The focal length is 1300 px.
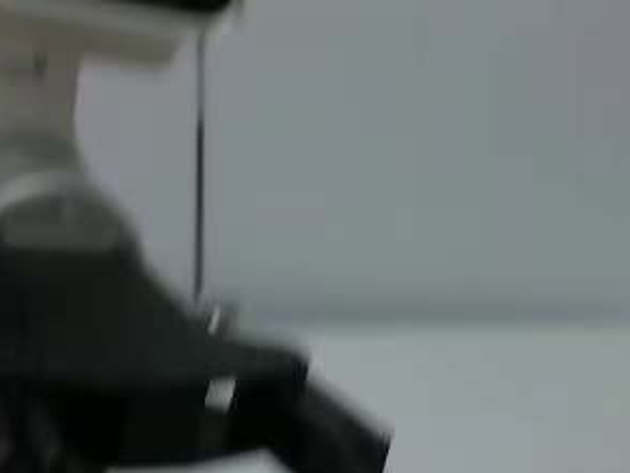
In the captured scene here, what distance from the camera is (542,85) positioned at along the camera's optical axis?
82.8 centimetres

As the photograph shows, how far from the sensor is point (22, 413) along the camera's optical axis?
1.130 feet

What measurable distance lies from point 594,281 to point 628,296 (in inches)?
1.06

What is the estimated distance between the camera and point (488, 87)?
827 mm

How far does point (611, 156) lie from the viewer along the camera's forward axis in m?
0.844

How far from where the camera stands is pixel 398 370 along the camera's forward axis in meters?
0.766

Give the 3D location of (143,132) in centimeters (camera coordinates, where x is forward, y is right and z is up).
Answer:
(82.0, -10.6, 6.4)

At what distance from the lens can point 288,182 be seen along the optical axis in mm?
835

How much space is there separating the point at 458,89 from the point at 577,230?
0.410 feet

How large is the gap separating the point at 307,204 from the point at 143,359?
49.0 centimetres

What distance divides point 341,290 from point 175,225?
0.378ft

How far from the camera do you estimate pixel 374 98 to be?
0.824m

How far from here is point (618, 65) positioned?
827mm

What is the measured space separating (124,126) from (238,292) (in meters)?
0.128

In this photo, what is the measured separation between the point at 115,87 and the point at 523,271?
288mm

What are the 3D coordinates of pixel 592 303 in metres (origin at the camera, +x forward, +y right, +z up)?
(0.869, 0.187, -0.045)

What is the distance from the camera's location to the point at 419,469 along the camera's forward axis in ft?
2.096

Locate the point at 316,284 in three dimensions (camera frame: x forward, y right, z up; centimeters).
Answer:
(85.3, 0.1, -3.1)
